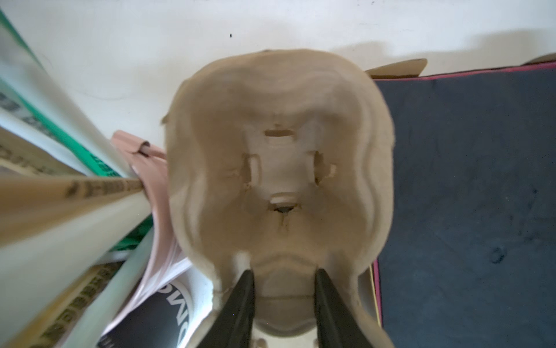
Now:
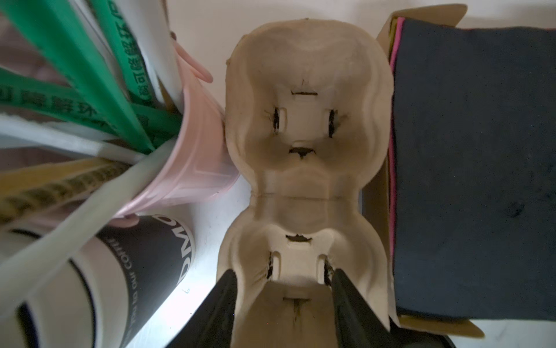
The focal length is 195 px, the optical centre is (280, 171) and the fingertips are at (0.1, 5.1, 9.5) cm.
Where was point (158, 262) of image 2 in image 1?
[153, 341]
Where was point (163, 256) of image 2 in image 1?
[157, 333]
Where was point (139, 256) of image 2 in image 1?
[131, 344]
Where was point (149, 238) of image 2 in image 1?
[143, 319]
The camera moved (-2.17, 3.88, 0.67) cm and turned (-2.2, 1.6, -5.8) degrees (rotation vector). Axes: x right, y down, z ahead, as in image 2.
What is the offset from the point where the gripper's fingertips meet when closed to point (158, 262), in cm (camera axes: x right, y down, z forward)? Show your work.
Match in image 1: (153, 341)
Lens distortion: small, but non-square pixels can throw off triangulation
Depth by eye ≈ 12.6 cm
Right of the camera ≈ -7.9 cm
Down from the camera ≈ 5.5 cm
From the fingertips = (right, down, depth) - fingertips = (-7.9, 5.5, 12.6) - (0.1, 5.1, 9.5) = (-8.0, 0.4, 3.1) cm
Would closing now pinch that exact spot? no
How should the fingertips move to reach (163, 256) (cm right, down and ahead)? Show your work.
Match in image 1: (157, 333)
Lens distortion: small, but non-square pixels can throw off triangulation
Depth by eye ≈ 13.3 cm
Right of the camera ≈ -8.0 cm
Down from the camera ≈ 5.4 cm
From the fingertips = (right, down, depth) - fingertips = (-8.0, 5.4, 13.3) - (0.1, 5.1, 9.5) = (-8.1, 0.3, 3.8) cm
Would closing now pinch that exact spot? no
